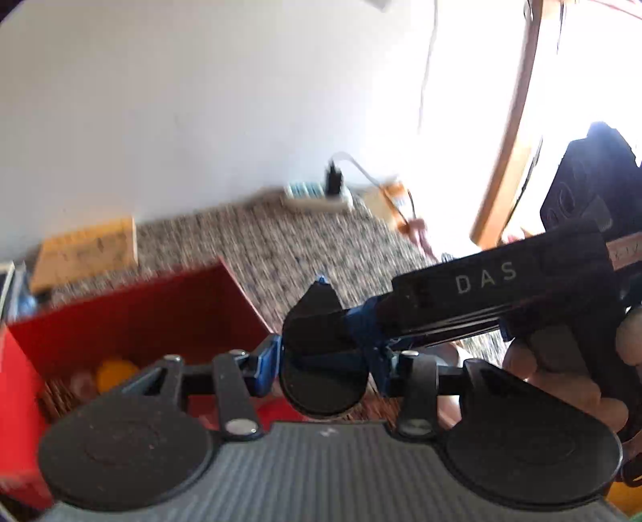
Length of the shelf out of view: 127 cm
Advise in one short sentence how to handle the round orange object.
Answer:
Grasp it gently around its sides and lift it straight up so it doesn't roll away.
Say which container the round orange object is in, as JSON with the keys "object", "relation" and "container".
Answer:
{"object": "round orange object", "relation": "in", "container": "red box"}
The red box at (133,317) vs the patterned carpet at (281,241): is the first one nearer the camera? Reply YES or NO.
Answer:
YES.
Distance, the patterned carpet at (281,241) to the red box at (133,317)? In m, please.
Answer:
0.356 meters.
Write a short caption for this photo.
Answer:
Gripper beside an open red box
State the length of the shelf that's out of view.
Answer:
The shelf is 127 cm long.
